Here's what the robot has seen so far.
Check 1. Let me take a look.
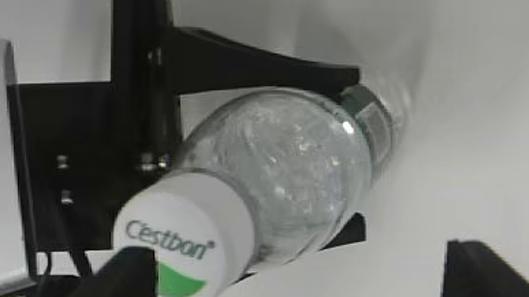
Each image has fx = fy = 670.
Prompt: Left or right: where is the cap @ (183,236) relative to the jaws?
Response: left

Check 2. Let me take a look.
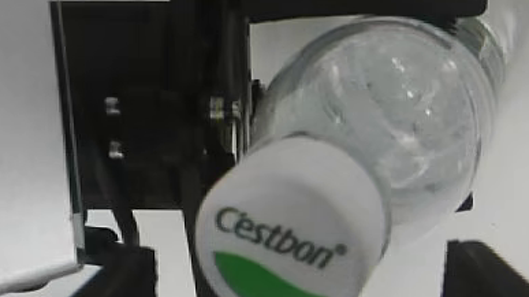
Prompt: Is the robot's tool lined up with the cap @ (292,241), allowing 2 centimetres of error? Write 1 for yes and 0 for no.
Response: 1

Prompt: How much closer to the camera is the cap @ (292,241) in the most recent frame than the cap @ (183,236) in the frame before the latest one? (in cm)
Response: 4.9 centimetres

